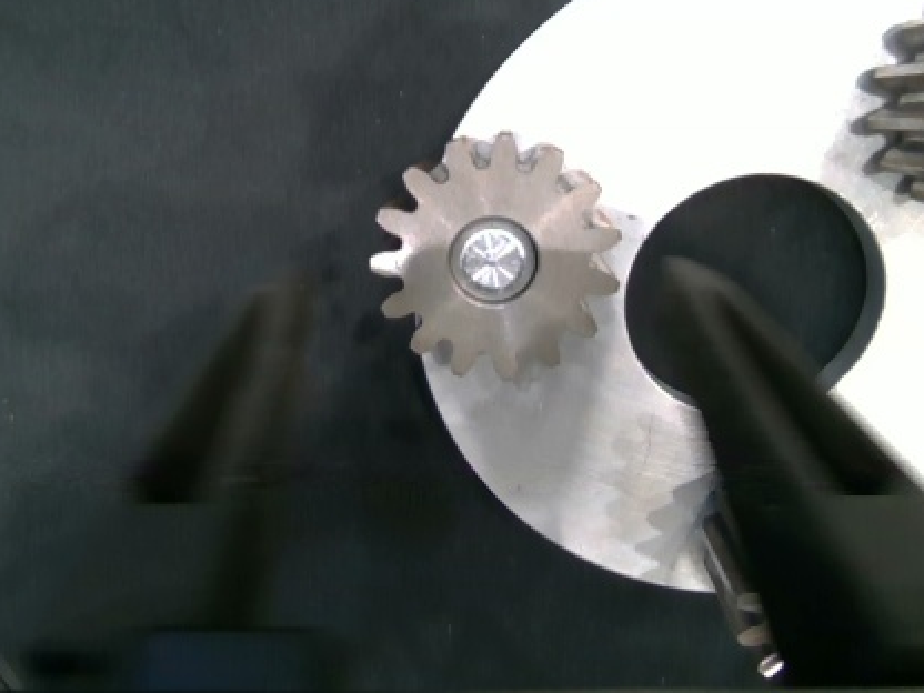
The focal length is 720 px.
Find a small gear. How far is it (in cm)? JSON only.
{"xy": [507, 234], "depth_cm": 13.1}
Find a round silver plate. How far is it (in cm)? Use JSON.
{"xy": [685, 78], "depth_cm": 13.5}
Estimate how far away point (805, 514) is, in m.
0.079
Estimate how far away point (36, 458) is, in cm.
18.2
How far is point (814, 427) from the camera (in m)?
0.088
